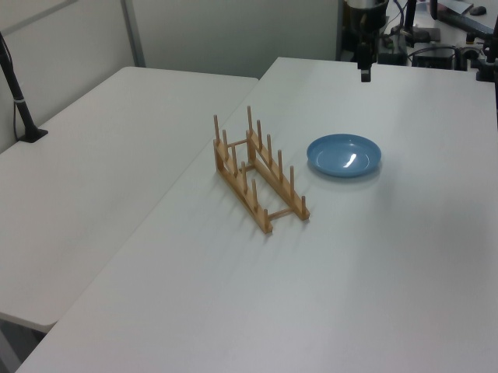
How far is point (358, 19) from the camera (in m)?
1.03
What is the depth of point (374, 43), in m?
1.07
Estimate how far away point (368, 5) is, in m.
1.00
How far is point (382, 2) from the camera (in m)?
1.00
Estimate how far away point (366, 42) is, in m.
1.04
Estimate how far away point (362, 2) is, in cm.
99.5
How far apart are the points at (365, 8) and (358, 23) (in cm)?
4.3
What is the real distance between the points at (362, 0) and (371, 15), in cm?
4.0
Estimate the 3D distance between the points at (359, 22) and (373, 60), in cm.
15.6
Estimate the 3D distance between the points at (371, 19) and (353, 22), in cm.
4.4
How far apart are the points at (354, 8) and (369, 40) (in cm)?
7.7
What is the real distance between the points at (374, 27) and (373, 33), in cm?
5.0
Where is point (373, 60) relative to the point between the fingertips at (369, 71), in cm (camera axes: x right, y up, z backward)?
1.8, 3.3, -2.4
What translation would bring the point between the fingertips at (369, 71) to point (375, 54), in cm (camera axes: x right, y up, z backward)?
1.8, 4.3, -1.3
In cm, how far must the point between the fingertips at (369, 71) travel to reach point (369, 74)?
5.3
